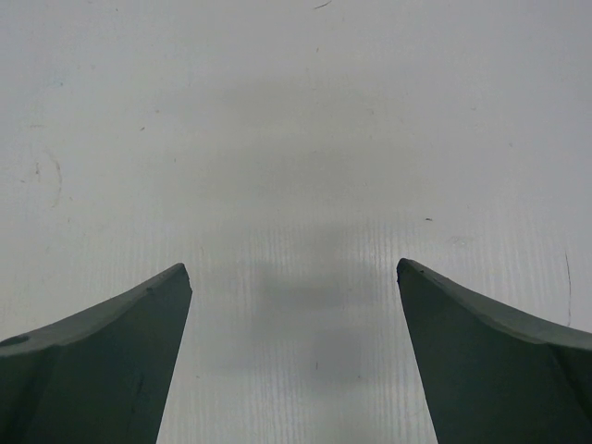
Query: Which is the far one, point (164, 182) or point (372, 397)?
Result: Checking point (164, 182) against point (372, 397), the farther from the camera turns out to be point (164, 182).
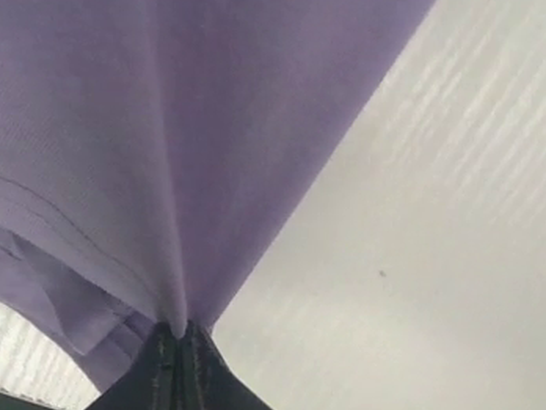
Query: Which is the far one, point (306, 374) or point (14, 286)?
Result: Checking point (306, 374) against point (14, 286), the farther from the camera turns out to be point (306, 374).
